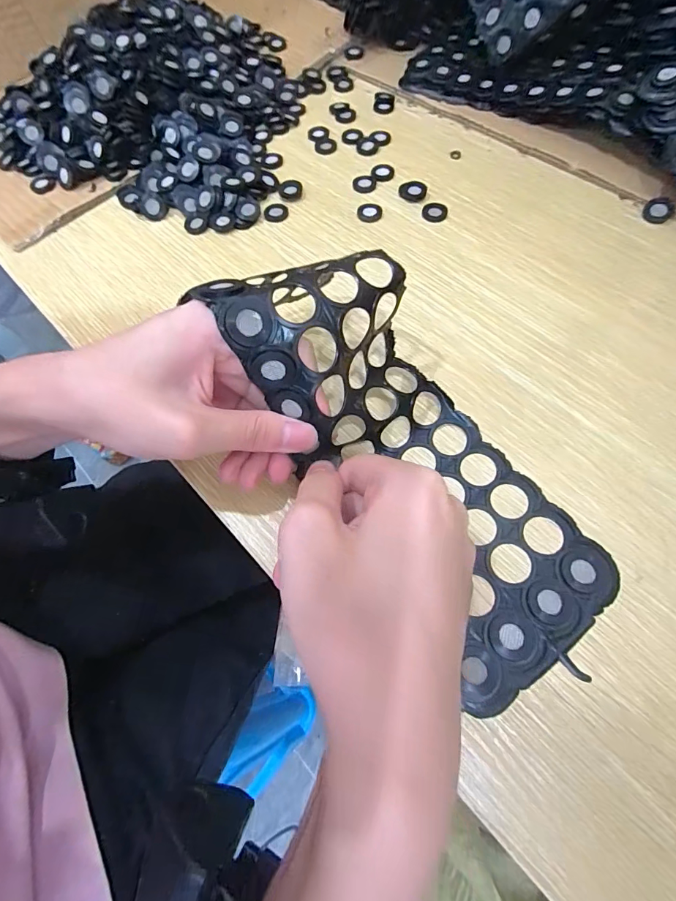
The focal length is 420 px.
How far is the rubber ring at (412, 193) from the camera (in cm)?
32.3
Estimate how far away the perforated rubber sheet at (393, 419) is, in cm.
20.3
